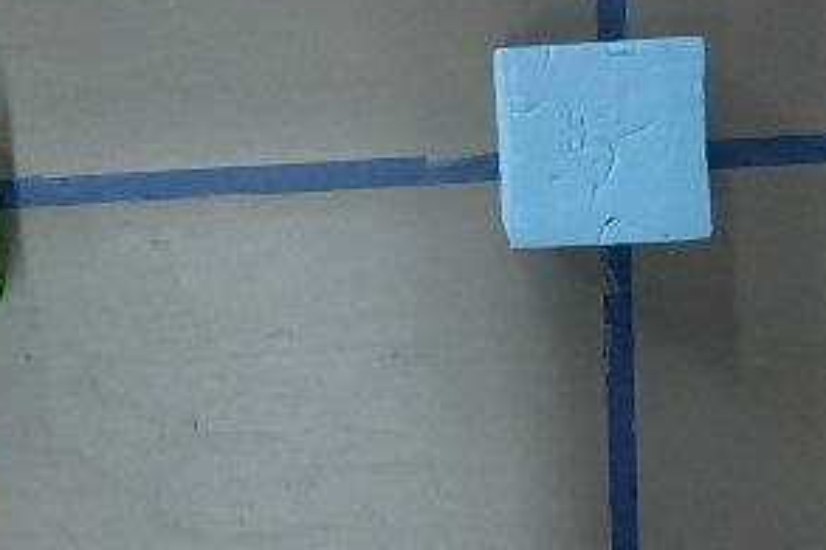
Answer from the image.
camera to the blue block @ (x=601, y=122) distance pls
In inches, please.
15.1 inches, roughly.

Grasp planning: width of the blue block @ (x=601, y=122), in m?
About 0.060 meters across.

